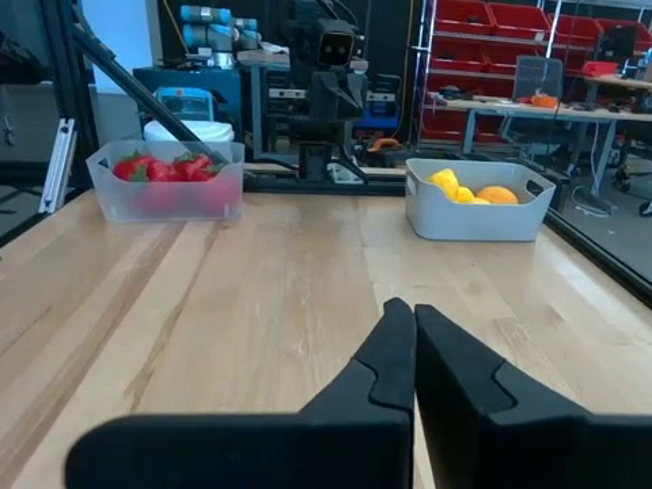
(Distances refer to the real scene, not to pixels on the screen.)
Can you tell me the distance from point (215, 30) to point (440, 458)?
3.24 metres

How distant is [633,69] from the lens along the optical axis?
3254 millimetres

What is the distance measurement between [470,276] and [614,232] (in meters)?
2.97

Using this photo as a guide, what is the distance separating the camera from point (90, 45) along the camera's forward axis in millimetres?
667

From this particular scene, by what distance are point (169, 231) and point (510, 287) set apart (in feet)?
1.42

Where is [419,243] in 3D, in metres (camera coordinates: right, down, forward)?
(0.126, -0.001, 0.584)

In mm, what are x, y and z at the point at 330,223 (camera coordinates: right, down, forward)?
(9, -30, 641)

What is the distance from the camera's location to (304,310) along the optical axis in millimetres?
433

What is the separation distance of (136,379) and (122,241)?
0.877 feet

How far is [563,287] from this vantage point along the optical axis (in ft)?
1.59

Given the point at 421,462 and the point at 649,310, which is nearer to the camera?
the point at 421,462

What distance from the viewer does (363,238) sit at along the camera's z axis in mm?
598

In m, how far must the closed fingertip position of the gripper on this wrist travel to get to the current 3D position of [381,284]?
0.38

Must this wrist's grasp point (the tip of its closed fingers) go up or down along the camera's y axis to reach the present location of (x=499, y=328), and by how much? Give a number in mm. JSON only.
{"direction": "down", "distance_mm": 62}

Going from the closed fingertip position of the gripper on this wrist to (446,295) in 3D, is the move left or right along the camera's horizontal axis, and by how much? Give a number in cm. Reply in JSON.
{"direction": "right", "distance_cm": 10.7}

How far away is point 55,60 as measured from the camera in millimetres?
660

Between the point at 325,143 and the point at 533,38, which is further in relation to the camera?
the point at 533,38

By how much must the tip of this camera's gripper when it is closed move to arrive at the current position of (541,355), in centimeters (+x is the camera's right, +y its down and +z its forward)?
(16.9, 7.9, 26.4)

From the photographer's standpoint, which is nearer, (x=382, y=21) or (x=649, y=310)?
(x=649, y=310)

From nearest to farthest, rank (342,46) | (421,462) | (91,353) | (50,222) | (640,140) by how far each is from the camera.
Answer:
1. (421,462)
2. (91,353)
3. (342,46)
4. (50,222)
5. (640,140)

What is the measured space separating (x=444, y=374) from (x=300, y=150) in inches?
27.67

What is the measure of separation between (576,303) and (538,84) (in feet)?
10.79

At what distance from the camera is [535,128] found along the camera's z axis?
3362 mm

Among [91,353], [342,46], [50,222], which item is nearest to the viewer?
[91,353]

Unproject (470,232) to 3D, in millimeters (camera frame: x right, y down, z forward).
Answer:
(200, -16, 589)

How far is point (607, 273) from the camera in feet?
1.69

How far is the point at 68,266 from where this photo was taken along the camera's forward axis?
0.50 m
